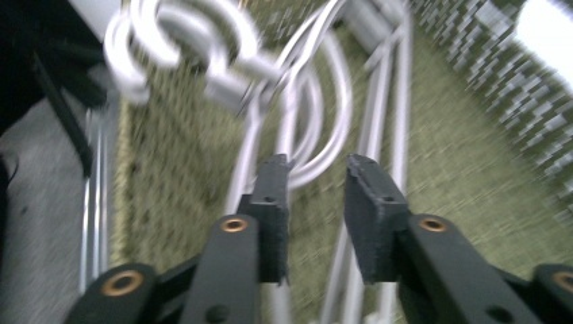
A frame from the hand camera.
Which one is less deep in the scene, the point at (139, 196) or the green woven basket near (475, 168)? The point at (139, 196) is closest.
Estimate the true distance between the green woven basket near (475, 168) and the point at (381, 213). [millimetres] Roughly 198 millimetres.
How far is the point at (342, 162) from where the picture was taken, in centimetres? The point at (342, 162) sits about 24.9 centimetres away.
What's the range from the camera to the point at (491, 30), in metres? Somewhere near 0.218 metres.
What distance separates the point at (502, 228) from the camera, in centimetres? It's about 20.6 centimetres away.
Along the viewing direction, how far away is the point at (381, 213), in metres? The camera is 0.075 metres from the point at (381, 213).
